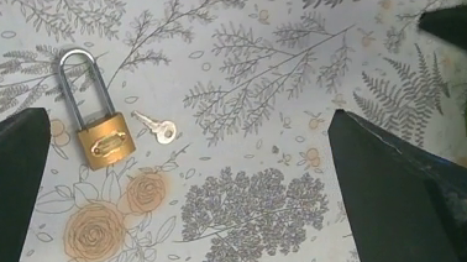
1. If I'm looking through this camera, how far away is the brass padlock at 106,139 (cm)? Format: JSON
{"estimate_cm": 29.3}
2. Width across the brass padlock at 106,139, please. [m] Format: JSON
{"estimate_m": 0.024}
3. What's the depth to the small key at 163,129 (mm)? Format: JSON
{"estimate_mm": 324}
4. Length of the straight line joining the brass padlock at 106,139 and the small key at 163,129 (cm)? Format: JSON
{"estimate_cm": 4.5}
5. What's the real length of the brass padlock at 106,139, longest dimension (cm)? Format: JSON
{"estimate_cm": 7.3}
